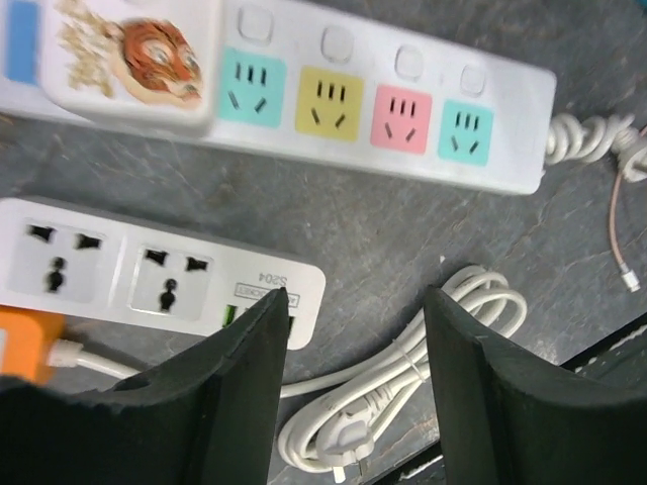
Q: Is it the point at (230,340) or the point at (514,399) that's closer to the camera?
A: point at (514,399)
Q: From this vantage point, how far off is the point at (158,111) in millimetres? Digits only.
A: 160
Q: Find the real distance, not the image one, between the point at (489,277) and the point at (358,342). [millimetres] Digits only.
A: 95
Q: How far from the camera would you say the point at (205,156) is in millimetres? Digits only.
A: 250
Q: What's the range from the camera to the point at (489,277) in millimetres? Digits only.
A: 272
